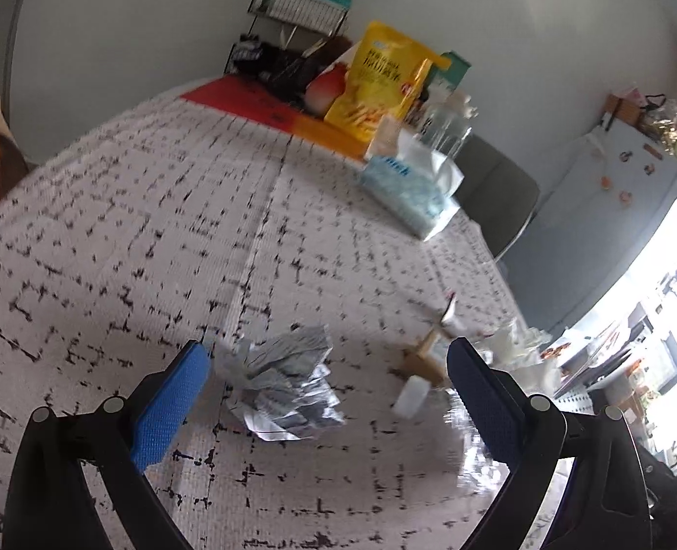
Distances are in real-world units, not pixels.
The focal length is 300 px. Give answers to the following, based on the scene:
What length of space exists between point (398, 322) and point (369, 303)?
1.35 inches

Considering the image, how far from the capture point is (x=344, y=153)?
1.763 ft

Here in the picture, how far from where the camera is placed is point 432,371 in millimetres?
216

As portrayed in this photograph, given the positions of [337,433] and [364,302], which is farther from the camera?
[364,302]

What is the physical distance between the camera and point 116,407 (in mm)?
61

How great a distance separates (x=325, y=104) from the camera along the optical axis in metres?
0.624

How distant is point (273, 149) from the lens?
1.364 feet

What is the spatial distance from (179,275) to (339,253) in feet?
0.536

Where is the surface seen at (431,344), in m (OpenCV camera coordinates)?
(0.076, 0.057, 0.234)

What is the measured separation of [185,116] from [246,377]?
1.387ft

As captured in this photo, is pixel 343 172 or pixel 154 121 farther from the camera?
pixel 343 172

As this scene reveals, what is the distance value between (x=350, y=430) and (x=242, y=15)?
1029mm

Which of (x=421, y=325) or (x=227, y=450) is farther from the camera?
(x=421, y=325)

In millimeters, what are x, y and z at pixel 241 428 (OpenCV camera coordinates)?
(-55, 90, 152)

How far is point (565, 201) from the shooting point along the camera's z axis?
3.370 feet

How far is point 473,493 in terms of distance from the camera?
17.6 centimetres

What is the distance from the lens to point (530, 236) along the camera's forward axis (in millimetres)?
1200

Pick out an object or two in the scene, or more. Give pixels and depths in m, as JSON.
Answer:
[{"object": "crumpled silver foil wrapper", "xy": [285, 383], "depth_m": 0.128}]
